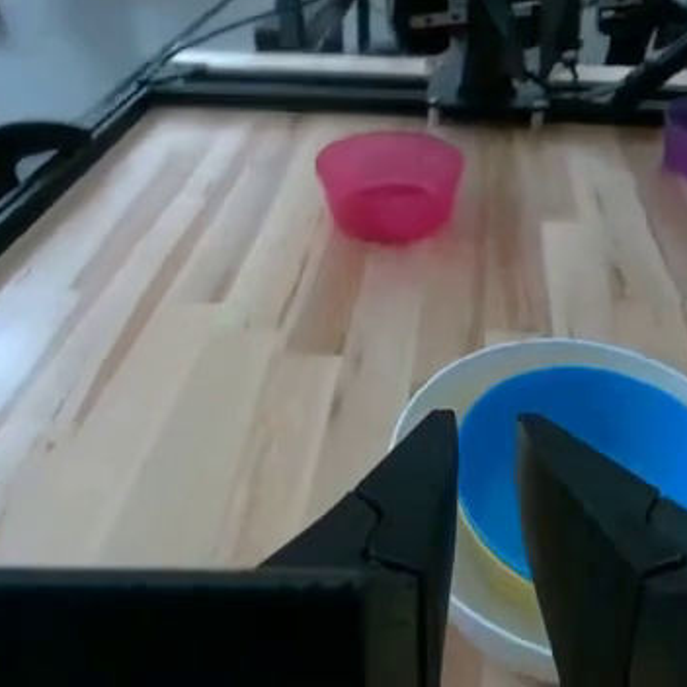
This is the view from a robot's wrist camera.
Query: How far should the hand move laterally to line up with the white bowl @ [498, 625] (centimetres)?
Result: right by 1.3 centimetres
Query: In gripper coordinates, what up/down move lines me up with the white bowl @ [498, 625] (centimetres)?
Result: down by 11.8 centimetres
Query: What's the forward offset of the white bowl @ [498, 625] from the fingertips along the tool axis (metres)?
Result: ~0.082 metres
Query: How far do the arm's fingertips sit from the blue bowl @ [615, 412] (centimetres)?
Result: ~22.5 centimetres
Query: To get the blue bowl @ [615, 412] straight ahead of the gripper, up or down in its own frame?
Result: down
